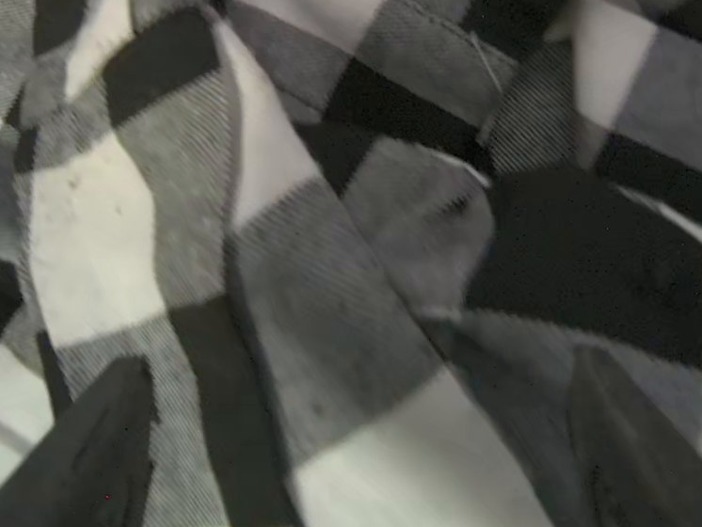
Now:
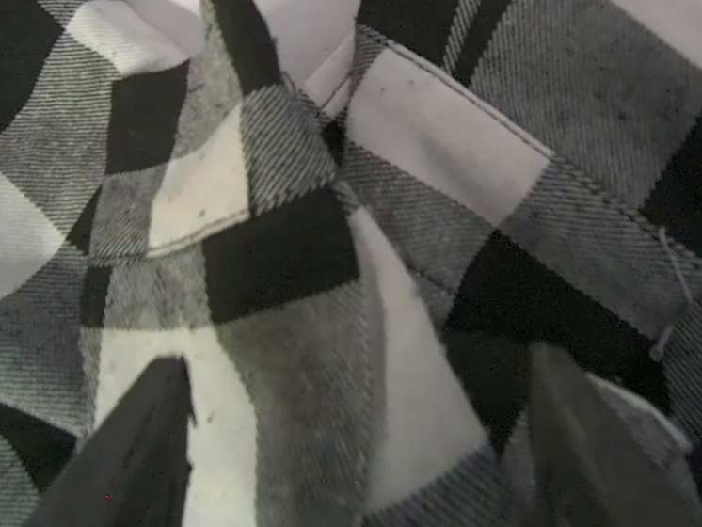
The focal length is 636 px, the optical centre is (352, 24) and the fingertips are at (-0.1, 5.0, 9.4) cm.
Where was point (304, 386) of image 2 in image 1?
[184, 161]
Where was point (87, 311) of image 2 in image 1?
[19, 164]
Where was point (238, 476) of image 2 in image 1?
[140, 246]
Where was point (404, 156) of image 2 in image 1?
[274, 5]
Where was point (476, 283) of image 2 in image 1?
[340, 103]
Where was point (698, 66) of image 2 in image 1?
out of view
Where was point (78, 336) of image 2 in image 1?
[13, 183]
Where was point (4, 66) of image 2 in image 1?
out of view
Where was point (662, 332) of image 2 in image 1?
[484, 121]
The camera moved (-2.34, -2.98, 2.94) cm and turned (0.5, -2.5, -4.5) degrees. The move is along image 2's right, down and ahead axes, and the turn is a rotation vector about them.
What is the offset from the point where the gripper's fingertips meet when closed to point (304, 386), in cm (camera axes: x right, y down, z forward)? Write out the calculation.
Match in image 1: (184, 161)
Lens distortion: small
Corrected for the turn = (184, 161) rotated by (-0.5, 2.5, 4.5) degrees = (203, 153)
Shift in y = 153 - 386 = -233 px
Pixels from centre = 153 - 24 = 129 px
Depth = (focal length * move down - pixels from centre * move ahead) / shift = (636 * (-2.98) - 129 * 2.94) / (-233) = (-1895.28 - 379.26) / (-233) = -2274.54 / (-233) = 9.8 cm
Right of the camera ~ -0.7 cm
Down from the camera ~ 5.2 cm
Offset = (right, down, depth) - fingertips = (-0.7, 5.2, 9.8) - (-0.1, 5.0, 9.4) = (-0.6, 0.2, 0.4) cm
Between the fingers? yes
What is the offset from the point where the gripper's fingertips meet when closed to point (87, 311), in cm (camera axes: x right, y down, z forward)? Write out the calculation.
Match in image 1: (19, 164)
Lens distortion: small
Corrected for the turn = (19, 164) rotated by (-0.5, 2.5, 4.5) degrees = (43, 142)
Shift in y = 142 - 311 = -169 px
Pixels from centre = 142 - 24 = 118 px
Depth = (focal length * move down - pixels from centre * move ahead) / shift = (636 * (-2.98) - 118 * 2.94) / (-169) = (-1895.28 - 346.92) / (-169) = -2242.2 / (-169) = 13.3 cm
Right of the camera ~ -5.6 cm
Down from the camera ~ 5.6 cm
Offset = (right, down, depth) - fingertips = (-5.6, 5.6, 13.3) - (-0.1, 5.0, 9.4) = (-5.5, 0.6, 3.9) cm
Between the fingers? no
